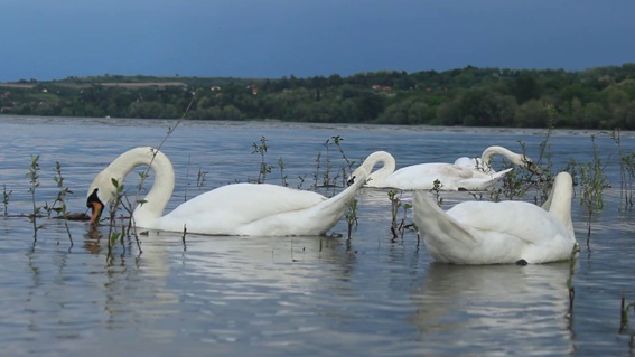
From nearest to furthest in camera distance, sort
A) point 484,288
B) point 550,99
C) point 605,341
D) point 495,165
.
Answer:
point 605,341, point 484,288, point 495,165, point 550,99

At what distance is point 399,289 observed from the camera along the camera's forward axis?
30.4 feet

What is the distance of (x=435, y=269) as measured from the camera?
10.5 meters

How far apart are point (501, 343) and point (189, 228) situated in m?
5.83

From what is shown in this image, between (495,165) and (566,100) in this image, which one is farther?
(566,100)

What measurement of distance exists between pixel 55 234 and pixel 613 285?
559 centimetres

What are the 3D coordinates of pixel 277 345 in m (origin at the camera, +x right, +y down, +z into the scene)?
(-0.23, 0.94, 7.12)

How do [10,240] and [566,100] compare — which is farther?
[566,100]

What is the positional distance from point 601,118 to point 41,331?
64.9 meters

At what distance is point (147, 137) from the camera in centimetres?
4654

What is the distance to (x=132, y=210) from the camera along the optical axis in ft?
39.9

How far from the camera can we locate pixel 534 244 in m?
10.8

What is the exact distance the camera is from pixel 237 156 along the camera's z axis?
31858mm

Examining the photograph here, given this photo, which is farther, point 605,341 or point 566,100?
point 566,100

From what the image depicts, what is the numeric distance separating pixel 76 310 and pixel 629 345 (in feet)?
11.2

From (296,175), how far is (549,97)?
5579cm

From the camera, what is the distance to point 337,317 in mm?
8018

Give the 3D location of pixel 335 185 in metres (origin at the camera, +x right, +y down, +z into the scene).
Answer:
(0.29, 0.11, 20.56)

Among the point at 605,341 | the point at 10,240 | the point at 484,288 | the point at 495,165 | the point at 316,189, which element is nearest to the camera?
the point at 605,341

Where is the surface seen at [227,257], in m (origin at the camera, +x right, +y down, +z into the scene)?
(-0.76, 0.68, 10.82)

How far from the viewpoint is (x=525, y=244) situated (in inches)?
424

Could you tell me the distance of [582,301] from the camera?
888 cm

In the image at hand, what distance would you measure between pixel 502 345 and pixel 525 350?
0.17m
